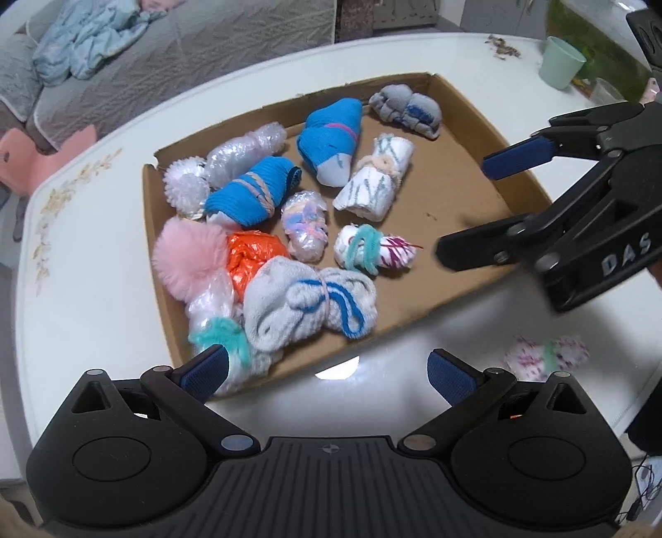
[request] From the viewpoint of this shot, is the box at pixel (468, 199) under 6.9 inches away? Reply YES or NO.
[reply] NO
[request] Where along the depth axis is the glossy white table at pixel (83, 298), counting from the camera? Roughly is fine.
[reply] 10 inches
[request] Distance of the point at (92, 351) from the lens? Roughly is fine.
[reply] 9 inches
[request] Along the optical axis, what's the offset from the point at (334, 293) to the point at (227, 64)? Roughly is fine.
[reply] 25 inches
